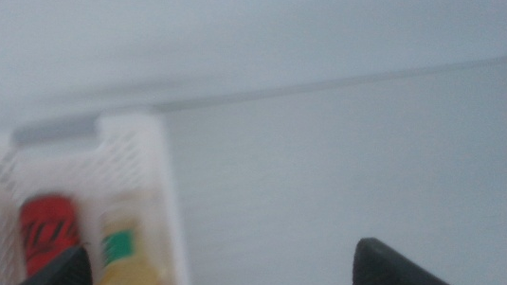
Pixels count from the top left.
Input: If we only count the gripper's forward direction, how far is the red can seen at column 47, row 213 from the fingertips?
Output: 28.9 cm.
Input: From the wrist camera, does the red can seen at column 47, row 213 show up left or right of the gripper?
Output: Left.
